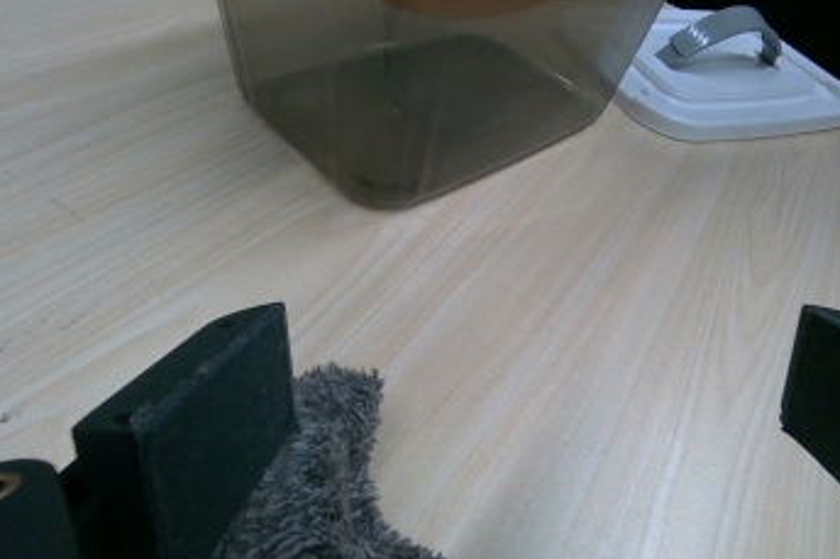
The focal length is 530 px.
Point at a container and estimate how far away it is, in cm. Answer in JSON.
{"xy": [416, 86], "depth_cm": 19.5}
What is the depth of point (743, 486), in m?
0.192
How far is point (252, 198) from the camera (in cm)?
23.1
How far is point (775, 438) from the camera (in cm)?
20.9
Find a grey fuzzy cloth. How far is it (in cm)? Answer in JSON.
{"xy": [308, 533], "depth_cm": 10.6}
